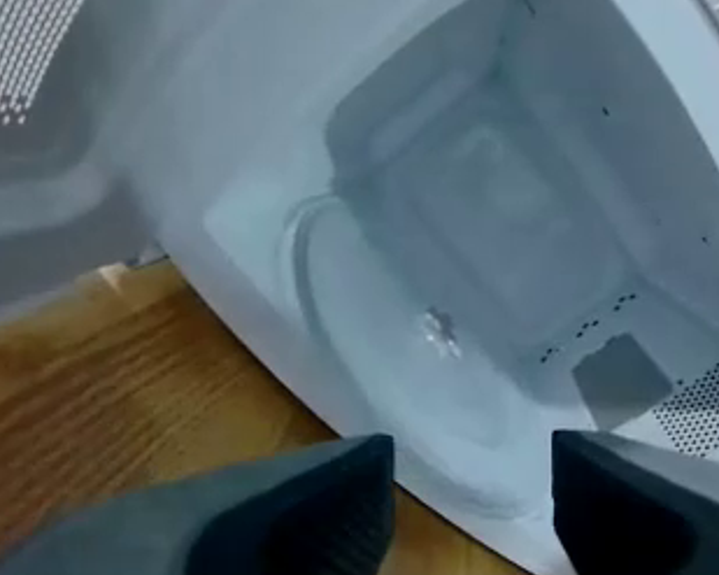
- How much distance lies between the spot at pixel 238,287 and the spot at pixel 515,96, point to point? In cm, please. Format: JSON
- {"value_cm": 29.7}
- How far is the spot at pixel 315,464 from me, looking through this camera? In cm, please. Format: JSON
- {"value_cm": 7.4}
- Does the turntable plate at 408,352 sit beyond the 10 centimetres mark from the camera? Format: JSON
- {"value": true}
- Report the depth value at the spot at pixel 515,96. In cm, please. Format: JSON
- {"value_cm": 28.5}
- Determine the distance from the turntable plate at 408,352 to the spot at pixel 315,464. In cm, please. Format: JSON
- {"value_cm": 13.6}
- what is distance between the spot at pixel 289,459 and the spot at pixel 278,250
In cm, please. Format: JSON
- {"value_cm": 11.2}
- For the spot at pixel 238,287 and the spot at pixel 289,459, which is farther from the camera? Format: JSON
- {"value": "spot at pixel 238,287"}
